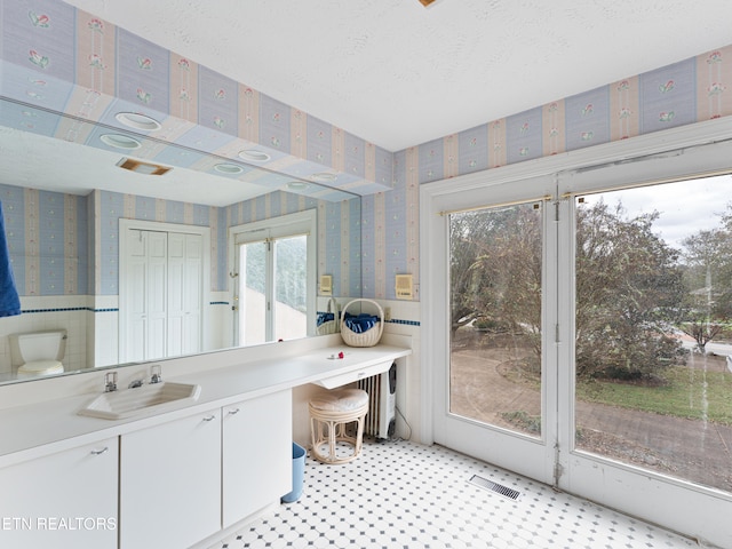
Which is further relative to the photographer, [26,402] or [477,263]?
[477,263]

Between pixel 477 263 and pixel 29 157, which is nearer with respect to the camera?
pixel 29 157

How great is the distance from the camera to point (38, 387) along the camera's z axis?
5.05 ft

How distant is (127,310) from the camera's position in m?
1.76

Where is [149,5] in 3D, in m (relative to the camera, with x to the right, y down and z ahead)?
(-0.84, -1.05, 1.36)

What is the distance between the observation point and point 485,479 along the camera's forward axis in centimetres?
224

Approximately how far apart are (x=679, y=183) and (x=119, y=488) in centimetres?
292

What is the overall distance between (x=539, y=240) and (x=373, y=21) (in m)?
1.58

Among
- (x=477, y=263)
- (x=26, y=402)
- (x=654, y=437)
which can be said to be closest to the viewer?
(x=26, y=402)

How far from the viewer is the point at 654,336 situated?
1.87 m

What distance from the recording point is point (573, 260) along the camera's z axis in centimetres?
210

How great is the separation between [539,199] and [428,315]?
1.12m

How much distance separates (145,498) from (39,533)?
1.05 feet

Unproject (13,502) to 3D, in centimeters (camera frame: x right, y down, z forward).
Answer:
(-115, 74, 114)

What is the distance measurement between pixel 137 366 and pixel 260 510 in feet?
3.29

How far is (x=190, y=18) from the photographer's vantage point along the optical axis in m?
1.44

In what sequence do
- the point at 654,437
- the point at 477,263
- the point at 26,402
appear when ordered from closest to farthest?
the point at 26,402, the point at 654,437, the point at 477,263

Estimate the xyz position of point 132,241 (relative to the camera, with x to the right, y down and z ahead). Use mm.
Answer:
(-1200, -167, 1790)

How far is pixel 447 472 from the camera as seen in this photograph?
2.32m

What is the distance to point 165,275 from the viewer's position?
1895 mm

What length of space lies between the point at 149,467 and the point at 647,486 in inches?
95.9

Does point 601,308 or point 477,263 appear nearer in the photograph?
point 601,308

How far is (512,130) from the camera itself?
2.30 metres
